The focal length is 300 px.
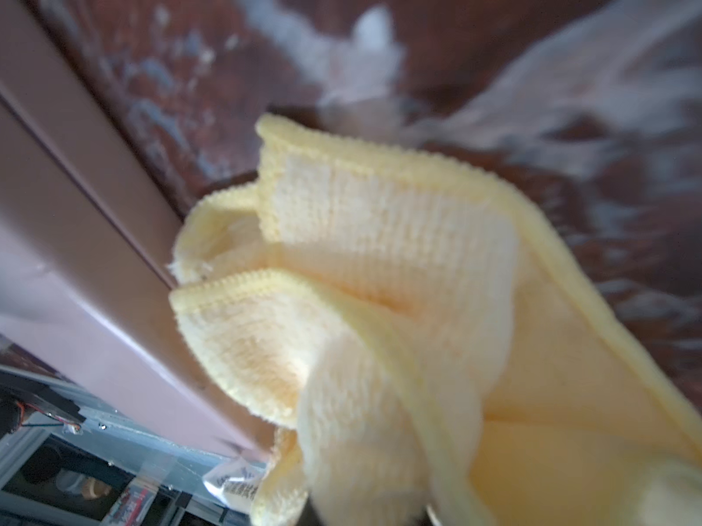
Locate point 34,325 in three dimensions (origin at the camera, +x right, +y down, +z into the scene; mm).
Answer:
(-85, 16, 83)

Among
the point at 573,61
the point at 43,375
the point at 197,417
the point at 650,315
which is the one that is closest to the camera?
the point at 573,61

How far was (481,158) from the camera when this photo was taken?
1.99 inches

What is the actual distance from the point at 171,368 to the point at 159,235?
3.3 cm

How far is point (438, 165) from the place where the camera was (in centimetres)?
4.9

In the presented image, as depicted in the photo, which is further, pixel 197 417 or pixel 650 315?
pixel 197 417

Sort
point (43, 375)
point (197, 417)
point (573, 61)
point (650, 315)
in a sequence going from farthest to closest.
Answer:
point (43, 375) → point (197, 417) → point (650, 315) → point (573, 61)

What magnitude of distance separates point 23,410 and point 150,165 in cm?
45.1

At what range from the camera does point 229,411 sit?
9.5cm

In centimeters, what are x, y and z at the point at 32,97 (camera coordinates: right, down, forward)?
(-5.7, -2.8, 5.5)

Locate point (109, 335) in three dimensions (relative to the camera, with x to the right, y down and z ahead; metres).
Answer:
(-0.057, 0.016, 0.072)

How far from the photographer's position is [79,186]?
6.1cm

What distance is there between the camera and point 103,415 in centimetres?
31.1

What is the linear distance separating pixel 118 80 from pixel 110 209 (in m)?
0.025

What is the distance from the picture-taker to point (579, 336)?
0.059m

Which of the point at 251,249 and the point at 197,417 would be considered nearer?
the point at 251,249

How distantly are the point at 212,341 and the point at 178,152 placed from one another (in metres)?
0.041

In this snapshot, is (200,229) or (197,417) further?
(197,417)

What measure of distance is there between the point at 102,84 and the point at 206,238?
36mm

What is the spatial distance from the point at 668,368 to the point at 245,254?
0.103 m

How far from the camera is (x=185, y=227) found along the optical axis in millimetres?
73

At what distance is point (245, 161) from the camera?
6.6 cm

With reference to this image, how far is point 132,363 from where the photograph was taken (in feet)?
0.263
